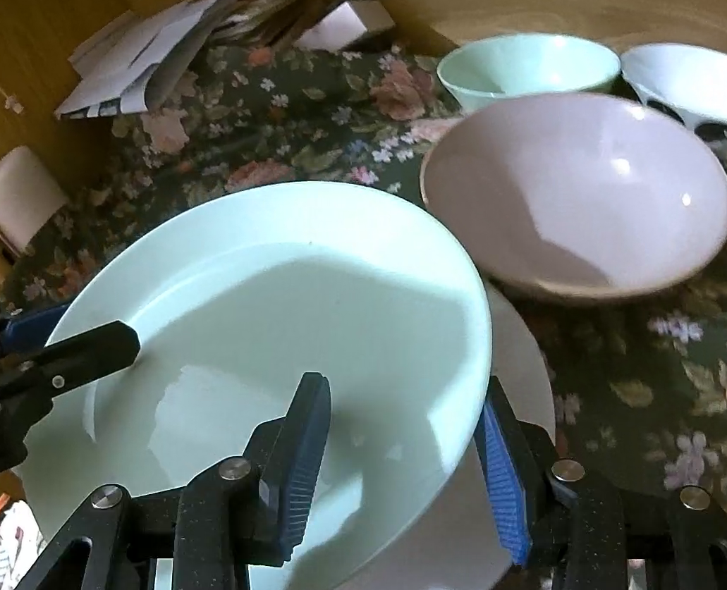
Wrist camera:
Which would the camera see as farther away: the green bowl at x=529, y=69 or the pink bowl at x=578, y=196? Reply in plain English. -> Depth comparison of the green bowl at x=529, y=69 and the pink bowl at x=578, y=196: the farther is the green bowl.
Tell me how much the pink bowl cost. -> Can't tell from the photo
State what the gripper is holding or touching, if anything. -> The gripper appears to be holding a pale green plate.
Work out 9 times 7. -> 63
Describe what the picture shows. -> A black gripper with blue pads is at a pale green plate above another plate, with several bowls nearby on a dark floral cloth.
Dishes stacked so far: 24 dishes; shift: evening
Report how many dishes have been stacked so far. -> 24 dishes
